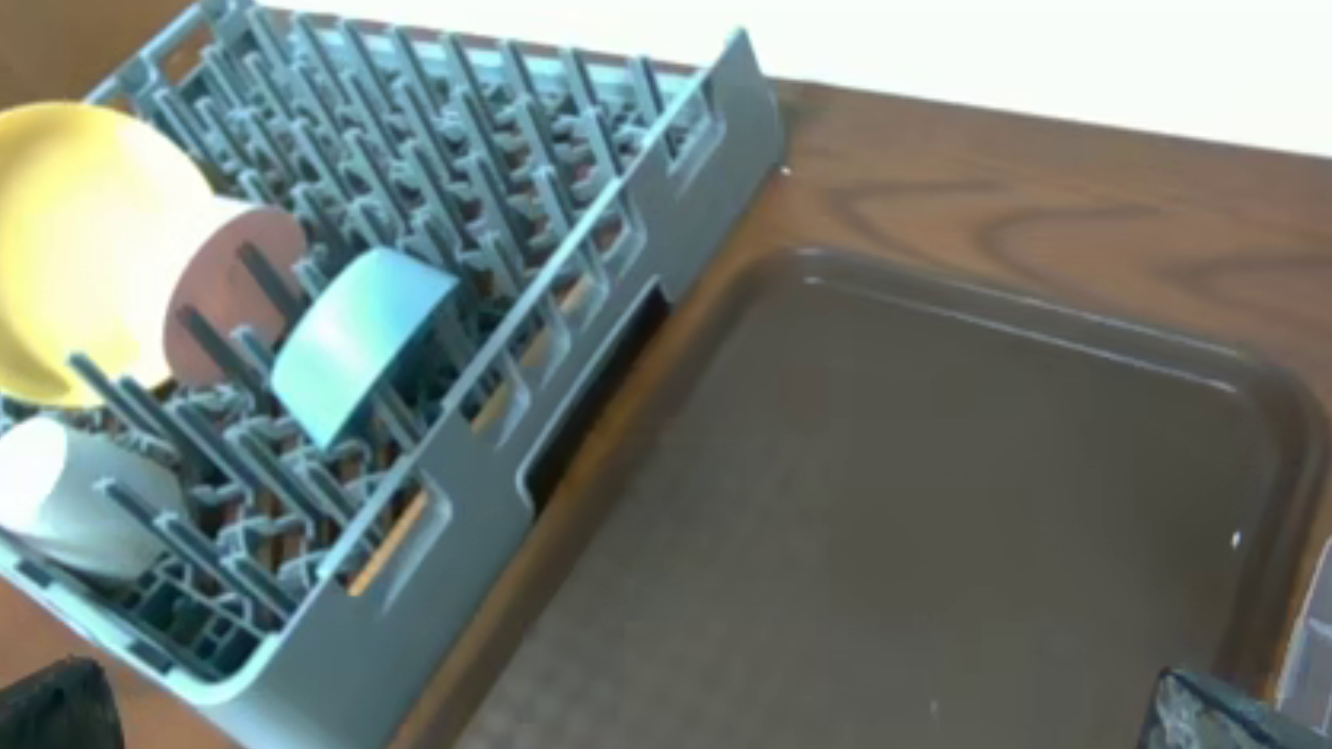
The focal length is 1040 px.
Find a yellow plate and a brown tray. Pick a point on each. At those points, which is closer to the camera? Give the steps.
Yellow plate: pixel (62, 189), depth ≈ 63.3 cm
Brown tray: pixel (954, 511), depth ≈ 48.6 cm
Compare the depths: 48.6 < 63.3
Closer: brown tray
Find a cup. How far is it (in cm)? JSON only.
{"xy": [46, 460], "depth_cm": 53.0}
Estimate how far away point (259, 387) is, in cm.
64.9
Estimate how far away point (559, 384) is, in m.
0.542
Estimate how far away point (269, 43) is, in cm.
83.2
